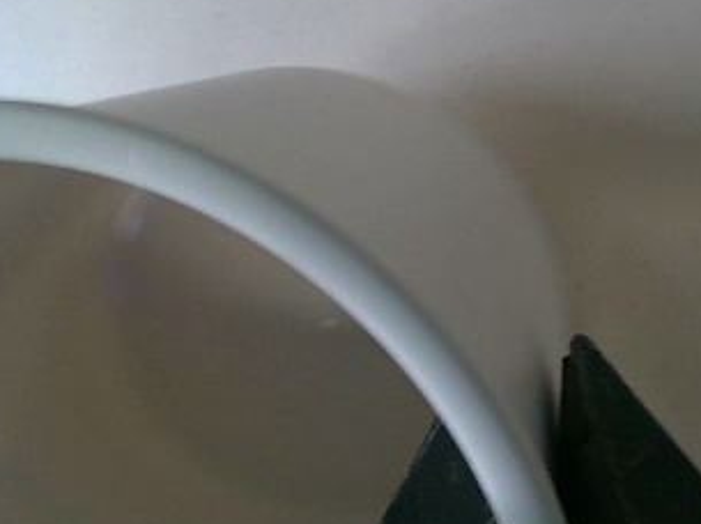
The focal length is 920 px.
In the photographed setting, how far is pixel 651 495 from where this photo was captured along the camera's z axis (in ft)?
0.242

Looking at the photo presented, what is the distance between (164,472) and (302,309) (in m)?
0.035

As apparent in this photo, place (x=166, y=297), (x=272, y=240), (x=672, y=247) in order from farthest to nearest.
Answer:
(x=166, y=297)
(x=672, y=247)
(x=272, y=240)

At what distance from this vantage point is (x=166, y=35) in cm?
18.2

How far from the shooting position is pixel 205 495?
16.3cm

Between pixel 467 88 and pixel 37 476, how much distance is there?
0.302 ft

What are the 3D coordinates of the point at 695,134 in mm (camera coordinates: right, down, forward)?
(56, -21, 144)

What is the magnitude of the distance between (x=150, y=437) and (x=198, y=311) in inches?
0.89

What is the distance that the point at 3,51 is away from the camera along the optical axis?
0.199 m

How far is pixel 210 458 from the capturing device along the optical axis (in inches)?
6.57

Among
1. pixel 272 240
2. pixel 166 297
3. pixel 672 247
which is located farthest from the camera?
pixel 166 297

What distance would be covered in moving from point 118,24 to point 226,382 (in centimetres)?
7.6

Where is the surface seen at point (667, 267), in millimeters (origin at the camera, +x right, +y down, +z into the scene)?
(53, 1, 148)

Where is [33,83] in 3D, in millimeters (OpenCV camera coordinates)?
(-66, -38, 196)

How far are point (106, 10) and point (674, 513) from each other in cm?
15.5

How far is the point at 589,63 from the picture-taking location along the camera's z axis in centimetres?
14.9

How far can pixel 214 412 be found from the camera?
0.169 m

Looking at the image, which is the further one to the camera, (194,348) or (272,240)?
(194,348)

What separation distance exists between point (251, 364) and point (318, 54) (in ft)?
0.189

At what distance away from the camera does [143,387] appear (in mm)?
167

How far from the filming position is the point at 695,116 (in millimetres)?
143

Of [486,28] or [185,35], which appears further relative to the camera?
[185,35]
